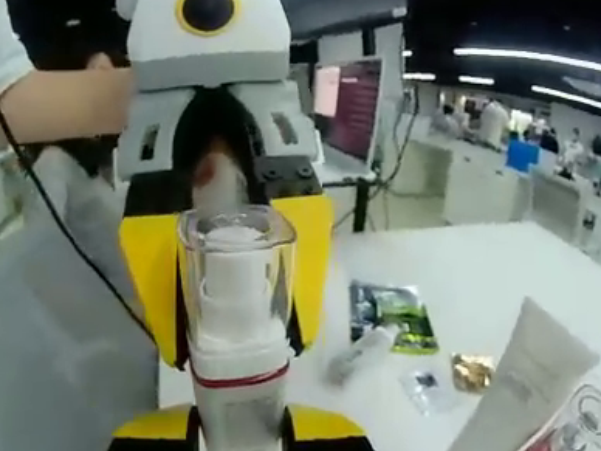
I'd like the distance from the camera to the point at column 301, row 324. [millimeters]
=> 91 millimeters
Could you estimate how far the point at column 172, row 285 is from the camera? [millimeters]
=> 89 millimeters
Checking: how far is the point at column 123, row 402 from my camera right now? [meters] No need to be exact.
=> 0.26 meters
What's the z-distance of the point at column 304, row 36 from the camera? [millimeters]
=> 722 millimeters
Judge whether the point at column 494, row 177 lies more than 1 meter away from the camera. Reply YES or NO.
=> YES
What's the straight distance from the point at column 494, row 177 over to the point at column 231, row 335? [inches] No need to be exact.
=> 109 inches
